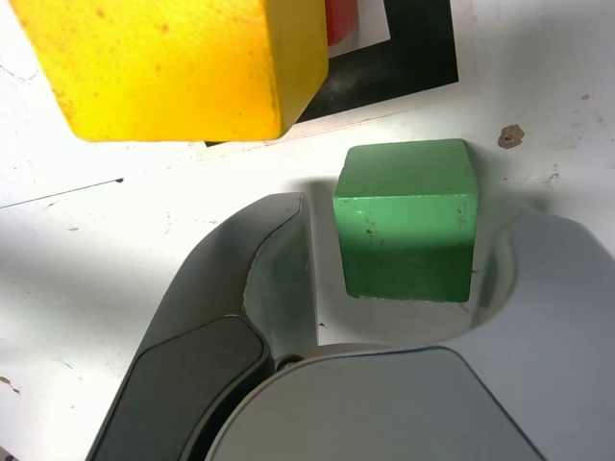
greater camera distance (the spot at pixel <214, 355>, the spot at pixel <104, 154>):
The spot at pixel <104, 154>
measured distance the red cube at <341, 20> to the green cube at <407, 218>:
2.1 inches
measured depth of the spot at pixel <264, 215>:
4.2 inches
the yellow cube at <174, 62> or the green cube at <407, 218> nearer camera:
The yellow cube
the red cube at <341, 20> depth from viewpoint:
3.6 inches
the square at <423, 47> camera depth:
4.6 inches
camera depth of the spot at pixel <509, 115>:
4.8 inches
foreground pick, the spot at pixel <110, 214> vs the spot at pixel <410, 96>:
The spot at pixel <410, 96>
